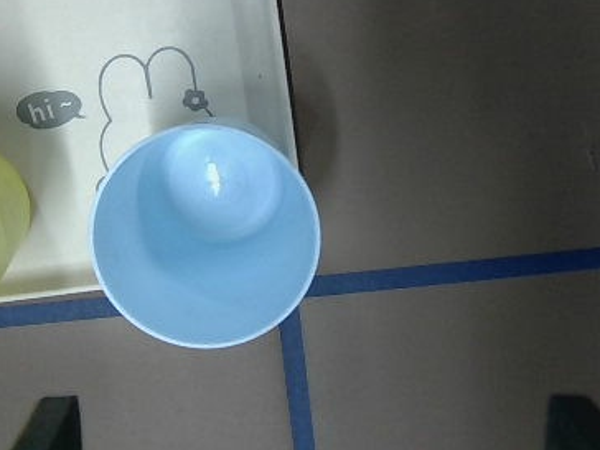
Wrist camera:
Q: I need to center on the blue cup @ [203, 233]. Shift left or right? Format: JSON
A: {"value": "left"}
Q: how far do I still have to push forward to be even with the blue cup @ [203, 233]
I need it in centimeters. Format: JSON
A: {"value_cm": 17.6}
